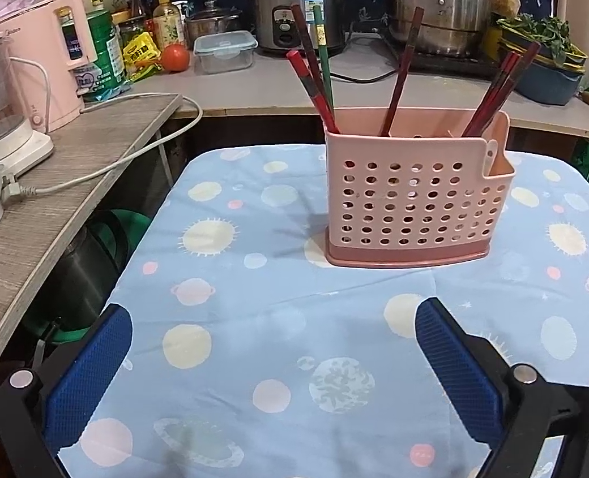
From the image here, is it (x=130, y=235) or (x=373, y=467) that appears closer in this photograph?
(x=373, y=467)

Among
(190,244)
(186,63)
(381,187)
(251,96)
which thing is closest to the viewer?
(381,187)

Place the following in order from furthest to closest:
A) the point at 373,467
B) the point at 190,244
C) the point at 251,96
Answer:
the point at 251,96, the point at 190,244, the point at 373,467

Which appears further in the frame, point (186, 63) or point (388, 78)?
point (186, 63)

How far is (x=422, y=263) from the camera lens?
343 millimetres

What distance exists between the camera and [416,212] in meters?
0.302

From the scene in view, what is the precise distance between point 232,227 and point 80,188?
197mm

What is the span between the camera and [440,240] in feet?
1.077

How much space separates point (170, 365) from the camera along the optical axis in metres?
0.278

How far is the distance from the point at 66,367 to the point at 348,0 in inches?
46.54

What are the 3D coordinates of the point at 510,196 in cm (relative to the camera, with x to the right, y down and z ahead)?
(30.3, -5.1, 41.7)

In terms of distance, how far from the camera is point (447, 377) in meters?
0.090

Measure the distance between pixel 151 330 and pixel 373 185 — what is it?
0.241 m

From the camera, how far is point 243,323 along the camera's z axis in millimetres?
311

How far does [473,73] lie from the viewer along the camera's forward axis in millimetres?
680

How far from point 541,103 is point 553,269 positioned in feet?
1.726

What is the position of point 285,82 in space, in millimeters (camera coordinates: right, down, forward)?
(-16, -321, 664)

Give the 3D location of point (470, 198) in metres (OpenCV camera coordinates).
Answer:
(0.163, -0.033, 0.291)

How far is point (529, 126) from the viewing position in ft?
1.785

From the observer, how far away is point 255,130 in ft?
2.073

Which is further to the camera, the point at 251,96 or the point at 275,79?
the point at 275,79

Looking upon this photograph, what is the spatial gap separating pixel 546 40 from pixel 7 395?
2.805 feet

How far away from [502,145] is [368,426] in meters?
0.288
